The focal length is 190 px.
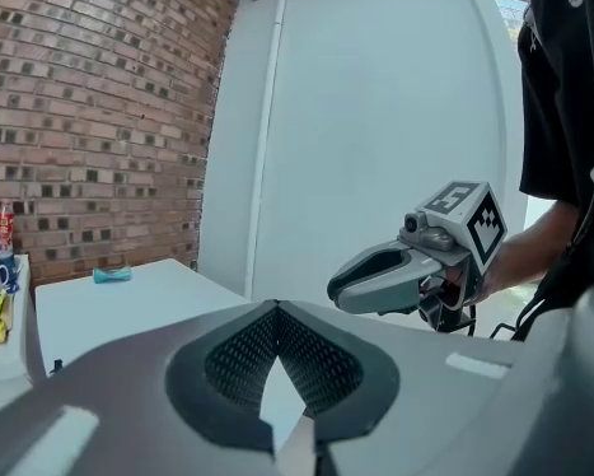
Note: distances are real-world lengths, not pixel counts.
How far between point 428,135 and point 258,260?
0.841 meters

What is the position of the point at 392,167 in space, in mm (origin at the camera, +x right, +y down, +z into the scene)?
(333, -233, 602)

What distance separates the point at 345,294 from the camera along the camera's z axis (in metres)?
0.179

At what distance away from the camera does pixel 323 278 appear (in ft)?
2.530

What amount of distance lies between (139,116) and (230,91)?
505 mm

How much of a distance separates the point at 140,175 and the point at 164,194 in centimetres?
15.4

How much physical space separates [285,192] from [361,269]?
2.019 ft

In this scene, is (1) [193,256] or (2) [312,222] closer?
(2) [312,222]

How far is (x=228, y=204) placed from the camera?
92.2 centimetres

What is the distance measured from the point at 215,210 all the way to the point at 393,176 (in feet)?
2.799

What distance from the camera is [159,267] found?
2.385 feet

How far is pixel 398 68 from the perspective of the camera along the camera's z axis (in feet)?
1.662

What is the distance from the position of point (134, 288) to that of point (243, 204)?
58.0 cm

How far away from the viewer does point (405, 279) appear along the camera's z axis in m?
0.167

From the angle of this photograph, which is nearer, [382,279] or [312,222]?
[382,279]

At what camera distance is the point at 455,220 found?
0.158 metres

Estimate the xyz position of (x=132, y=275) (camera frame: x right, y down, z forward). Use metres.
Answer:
(-0.632, 0.169, 0.602)

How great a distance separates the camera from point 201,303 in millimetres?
591

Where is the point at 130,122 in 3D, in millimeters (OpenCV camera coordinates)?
(-691, -461, 534)

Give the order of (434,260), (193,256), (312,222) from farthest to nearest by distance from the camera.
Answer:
(193,256), (312,222), (434,260)

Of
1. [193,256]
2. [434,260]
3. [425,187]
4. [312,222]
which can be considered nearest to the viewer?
[434,260]

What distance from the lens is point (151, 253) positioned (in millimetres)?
807

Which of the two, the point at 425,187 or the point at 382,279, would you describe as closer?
the point at 382,279
